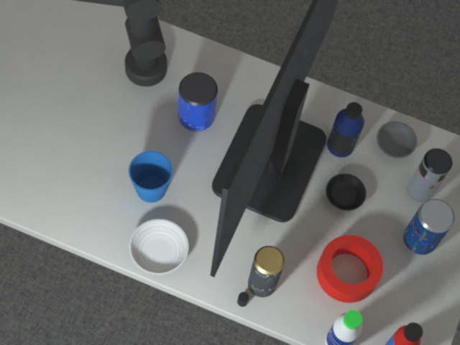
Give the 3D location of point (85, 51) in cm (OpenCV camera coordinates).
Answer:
(-29.6, -24.8, 189.4)

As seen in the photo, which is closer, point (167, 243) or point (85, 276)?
point (167, 243)

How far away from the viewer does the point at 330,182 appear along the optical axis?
1786mm

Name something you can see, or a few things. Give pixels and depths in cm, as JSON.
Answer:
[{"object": "bowl", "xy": [159, 246], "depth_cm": 171.8}, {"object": "cap", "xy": [243, 299], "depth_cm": 166.0}]

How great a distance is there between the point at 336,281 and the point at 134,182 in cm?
40.7

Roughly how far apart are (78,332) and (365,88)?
1.13 meters

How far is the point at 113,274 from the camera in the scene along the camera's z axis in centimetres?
252.7

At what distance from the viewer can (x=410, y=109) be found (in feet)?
9.24

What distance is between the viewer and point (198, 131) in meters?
1.83

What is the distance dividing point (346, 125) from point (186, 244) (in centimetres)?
37.0

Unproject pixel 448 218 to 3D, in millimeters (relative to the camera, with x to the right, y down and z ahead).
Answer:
(391, 82, 1653)

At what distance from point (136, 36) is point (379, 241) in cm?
60.0

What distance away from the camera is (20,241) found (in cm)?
255.0

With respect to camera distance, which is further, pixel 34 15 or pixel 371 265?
pixel 34 15

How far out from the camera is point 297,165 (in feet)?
5.92

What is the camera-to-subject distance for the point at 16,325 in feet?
8.03

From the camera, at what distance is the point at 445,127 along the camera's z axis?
9.175 feet

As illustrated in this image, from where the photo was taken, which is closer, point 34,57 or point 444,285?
point 444,285
